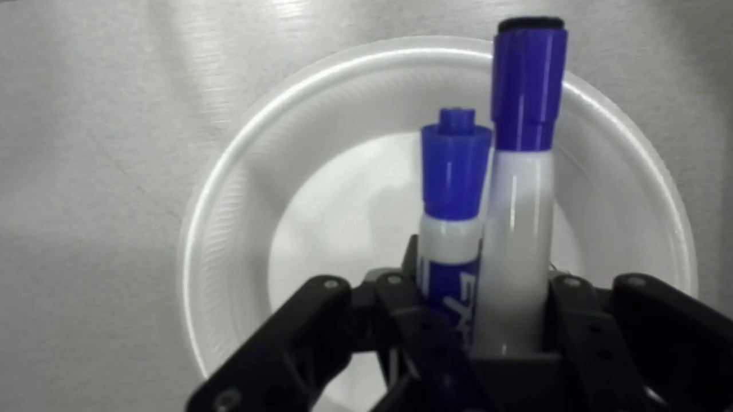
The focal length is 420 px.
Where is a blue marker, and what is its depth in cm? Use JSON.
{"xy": [456, 141], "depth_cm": 11.3}
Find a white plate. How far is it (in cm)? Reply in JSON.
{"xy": [304, 210], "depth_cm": 20.7}
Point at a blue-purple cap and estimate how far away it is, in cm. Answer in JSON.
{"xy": [530, 40], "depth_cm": 10.2}
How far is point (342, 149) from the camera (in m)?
0.198
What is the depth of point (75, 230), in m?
0.222
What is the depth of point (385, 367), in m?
0.127
